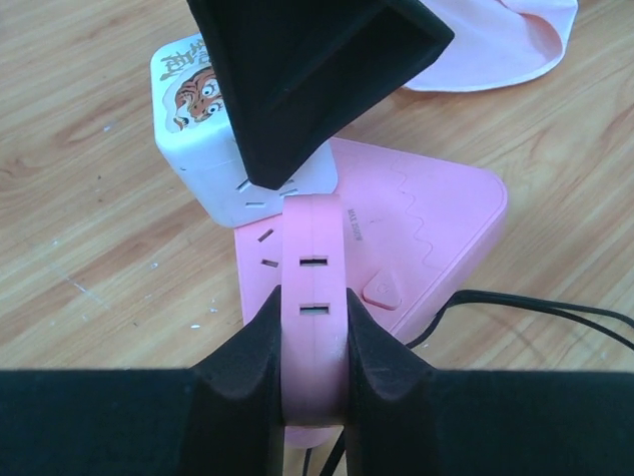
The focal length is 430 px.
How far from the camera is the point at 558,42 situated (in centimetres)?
27.2

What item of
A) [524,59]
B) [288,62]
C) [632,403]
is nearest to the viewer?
[632,403]

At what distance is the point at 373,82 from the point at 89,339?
6.73 inches

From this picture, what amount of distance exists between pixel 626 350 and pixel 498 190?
0.320 ft

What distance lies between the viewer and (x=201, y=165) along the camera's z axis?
146mm

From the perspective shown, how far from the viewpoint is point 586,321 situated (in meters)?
0.197

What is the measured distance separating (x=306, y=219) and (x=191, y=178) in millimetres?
56

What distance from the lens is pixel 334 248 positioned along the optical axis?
0.112 metres

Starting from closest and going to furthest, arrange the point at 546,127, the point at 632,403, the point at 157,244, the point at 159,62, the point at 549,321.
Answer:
the point at 632,403, the point at 159,62, the point at 549,321, the point at 157,244, the point at 546,127

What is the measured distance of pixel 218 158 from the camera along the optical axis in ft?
0.477

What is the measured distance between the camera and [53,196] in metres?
0.240

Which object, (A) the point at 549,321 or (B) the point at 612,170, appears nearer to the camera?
(A) the point at 549,321

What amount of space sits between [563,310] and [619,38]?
0.210 metres

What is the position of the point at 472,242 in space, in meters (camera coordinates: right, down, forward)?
(0.059, 0.002, 0.163)

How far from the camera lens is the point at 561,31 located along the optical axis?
273 mm

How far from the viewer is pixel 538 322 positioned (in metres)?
0.198

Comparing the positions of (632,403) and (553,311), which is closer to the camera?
(632,403)

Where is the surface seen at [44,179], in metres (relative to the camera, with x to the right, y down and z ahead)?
(-0.154, -0.033, 0.245)

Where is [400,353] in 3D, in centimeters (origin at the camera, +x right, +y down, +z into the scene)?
(1.7, 2.4, 8.9)

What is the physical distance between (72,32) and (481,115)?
0.285m

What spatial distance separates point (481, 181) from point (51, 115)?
0.255 metres

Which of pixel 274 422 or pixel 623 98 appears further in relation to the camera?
pixel 623 98

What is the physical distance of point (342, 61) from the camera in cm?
12.1
